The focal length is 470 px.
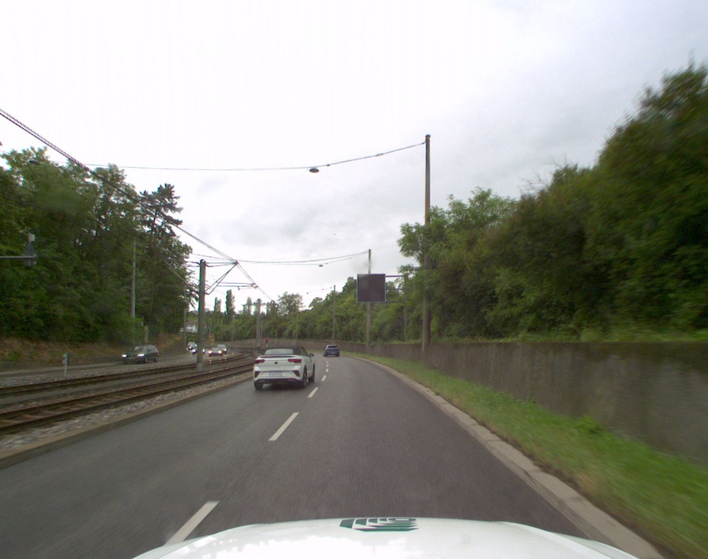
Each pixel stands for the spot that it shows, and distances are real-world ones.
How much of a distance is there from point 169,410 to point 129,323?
38.4 m

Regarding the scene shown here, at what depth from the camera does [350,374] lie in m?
22.8

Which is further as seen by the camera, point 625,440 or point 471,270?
point 471,270

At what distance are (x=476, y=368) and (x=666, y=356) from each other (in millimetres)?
8294

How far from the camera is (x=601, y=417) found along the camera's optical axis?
619cm

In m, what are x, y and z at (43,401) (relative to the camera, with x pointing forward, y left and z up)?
(13.07, 8.66, -3.41)

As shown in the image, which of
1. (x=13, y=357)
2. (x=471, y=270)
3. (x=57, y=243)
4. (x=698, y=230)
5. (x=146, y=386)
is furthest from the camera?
(x=57, y=243)

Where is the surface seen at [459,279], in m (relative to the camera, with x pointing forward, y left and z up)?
(17.98, -4.12, -0.03)

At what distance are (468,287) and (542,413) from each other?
29.0 ft

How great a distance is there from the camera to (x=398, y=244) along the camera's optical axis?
24350mm

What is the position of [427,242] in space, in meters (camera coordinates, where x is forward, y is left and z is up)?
(22.55, -3.58, 1.63)

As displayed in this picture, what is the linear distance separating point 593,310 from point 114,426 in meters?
10.6

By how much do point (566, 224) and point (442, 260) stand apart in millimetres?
10896

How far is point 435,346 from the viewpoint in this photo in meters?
20.2

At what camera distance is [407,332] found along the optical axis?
119ft

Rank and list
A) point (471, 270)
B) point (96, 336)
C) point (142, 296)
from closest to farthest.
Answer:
point (471, 270) < point (96, 336) < point (142, 296)

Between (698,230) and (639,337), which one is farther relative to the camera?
(698,230)

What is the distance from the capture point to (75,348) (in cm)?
3697

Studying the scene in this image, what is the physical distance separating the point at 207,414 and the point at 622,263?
30.0 ft

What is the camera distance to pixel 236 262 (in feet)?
92.6

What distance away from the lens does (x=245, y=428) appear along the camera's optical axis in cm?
848

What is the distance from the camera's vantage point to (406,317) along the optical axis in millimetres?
36780

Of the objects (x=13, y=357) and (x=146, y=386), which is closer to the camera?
(x=146, y=386)
